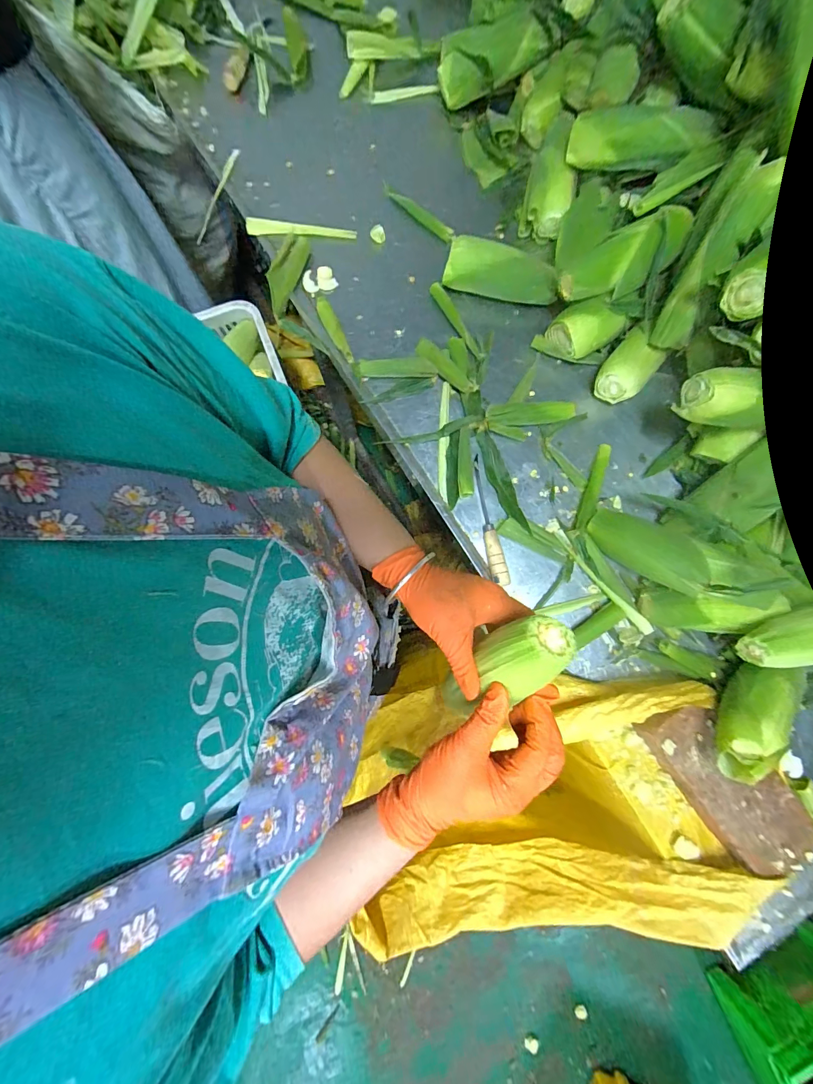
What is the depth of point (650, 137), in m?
0.567
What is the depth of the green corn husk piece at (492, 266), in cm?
64.7
